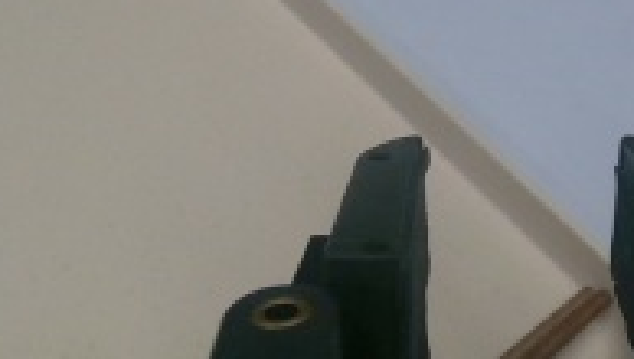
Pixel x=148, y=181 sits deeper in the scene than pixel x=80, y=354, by thirty-one millimetres.
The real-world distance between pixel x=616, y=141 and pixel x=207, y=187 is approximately one hundred thirty-eight millimetres.
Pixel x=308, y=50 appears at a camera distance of two hundred sixty-one millimetres.
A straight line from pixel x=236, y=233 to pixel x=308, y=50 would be seventy-nine millimetres long.
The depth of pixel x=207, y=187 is two hundred twenty-seven millimetres.
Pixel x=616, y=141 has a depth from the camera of two hundred thirty-seven millimetres.
